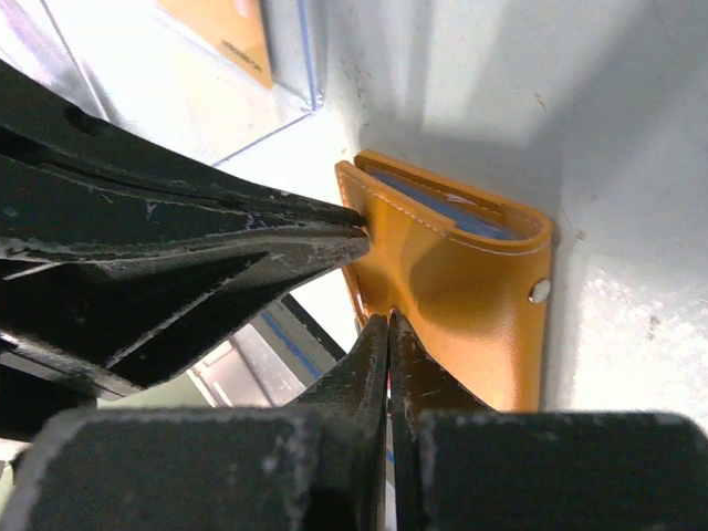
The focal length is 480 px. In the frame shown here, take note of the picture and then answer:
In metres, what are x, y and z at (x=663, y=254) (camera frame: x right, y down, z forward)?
(0.062, -0.002, 0.091)

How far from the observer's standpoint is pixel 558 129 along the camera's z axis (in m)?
0.09

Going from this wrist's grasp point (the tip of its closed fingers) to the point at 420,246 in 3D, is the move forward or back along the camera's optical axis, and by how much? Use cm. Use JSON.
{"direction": "back", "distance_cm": 2.0}

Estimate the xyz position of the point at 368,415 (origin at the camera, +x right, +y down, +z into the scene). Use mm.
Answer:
(2, 23, 73)

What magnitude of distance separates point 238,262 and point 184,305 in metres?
0.02

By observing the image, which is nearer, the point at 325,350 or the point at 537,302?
the point at 537,302

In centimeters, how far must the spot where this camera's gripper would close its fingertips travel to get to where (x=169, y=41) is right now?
17.5

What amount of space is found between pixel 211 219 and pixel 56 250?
35 millimetres

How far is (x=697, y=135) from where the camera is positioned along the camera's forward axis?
7.4 centimetres

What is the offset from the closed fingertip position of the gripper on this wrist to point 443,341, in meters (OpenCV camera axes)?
(0.016, 0.006, -0.003)

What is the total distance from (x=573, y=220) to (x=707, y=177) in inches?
1.18

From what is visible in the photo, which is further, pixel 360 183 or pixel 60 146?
pixel 360 183

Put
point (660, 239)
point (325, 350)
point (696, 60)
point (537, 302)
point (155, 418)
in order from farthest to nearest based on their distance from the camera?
point (325, 350), point (537, 302), point (660, 239), point (696, 60), point (155, 418)

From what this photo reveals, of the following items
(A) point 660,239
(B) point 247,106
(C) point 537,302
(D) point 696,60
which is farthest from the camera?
(B) point 247,106

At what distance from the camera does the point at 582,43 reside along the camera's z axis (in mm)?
81

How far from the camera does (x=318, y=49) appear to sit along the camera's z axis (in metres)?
0.14

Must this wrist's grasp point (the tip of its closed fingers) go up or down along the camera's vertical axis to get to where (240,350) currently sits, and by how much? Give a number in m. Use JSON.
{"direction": "down", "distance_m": 0.091}

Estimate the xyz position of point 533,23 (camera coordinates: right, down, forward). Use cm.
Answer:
(3.3, -4.5, 8.6)

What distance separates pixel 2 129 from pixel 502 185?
103mm

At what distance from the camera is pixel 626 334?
109 mm

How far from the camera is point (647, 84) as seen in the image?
0.248 ft

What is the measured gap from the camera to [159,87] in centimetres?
28.1

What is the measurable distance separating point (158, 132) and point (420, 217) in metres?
0.28

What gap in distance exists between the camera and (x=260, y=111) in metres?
0.19

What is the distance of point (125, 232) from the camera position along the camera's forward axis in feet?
0.33

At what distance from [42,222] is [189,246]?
0.03 metres

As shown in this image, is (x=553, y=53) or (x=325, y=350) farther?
(x=325, y=350)
